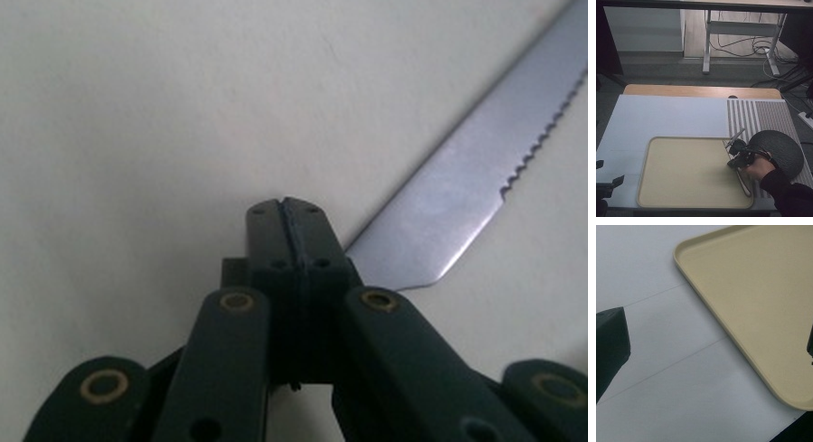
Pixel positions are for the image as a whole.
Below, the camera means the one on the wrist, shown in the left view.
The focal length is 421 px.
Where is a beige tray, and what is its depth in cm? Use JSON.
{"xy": [25, 124], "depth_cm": 12.1}
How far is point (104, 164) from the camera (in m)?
0.12
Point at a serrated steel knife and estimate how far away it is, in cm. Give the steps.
Location: (490, 143)
Edge pixels: (475, 110), (529, 158)
Size in the image = √((529 - 475)² + (158 - 110)²) = 72 px
Real size ≈ 1.8 cm
Distance = focal length × real size / size in the image = 421 × 1.8 / 72 = 10.5 cm
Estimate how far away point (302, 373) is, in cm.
7.8
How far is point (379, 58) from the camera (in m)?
0.11
